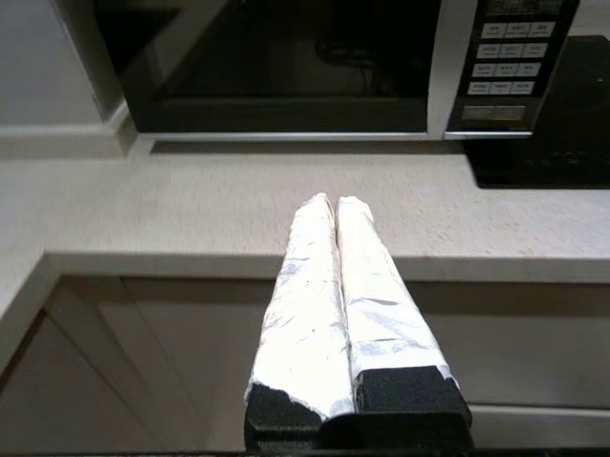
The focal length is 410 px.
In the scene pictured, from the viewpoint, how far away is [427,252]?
409mm

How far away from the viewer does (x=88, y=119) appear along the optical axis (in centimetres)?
53.2

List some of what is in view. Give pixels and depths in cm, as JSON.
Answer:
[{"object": "microwave", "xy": [298, 63], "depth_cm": 46.5}]

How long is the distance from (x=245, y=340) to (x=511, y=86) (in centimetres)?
42.7

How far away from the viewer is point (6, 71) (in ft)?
1.675

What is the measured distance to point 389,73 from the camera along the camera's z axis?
463mm

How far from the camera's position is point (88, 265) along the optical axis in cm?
44.2

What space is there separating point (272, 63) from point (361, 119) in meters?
0.124

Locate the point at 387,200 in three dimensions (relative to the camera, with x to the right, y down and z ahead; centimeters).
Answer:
(9.2, -3.1, 46.9)

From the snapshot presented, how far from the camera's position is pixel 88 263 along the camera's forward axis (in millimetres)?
440

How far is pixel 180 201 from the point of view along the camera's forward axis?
0.486m

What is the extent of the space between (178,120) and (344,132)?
21.1 centimetres

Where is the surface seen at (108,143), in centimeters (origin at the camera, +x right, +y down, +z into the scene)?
(-25.9, -11.3, 53.6)

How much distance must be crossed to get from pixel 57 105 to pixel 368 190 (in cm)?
41.3

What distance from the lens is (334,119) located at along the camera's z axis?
506 mm
